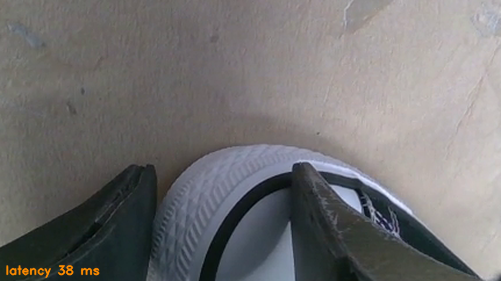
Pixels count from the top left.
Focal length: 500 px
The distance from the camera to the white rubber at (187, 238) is 13.7 centimeters.
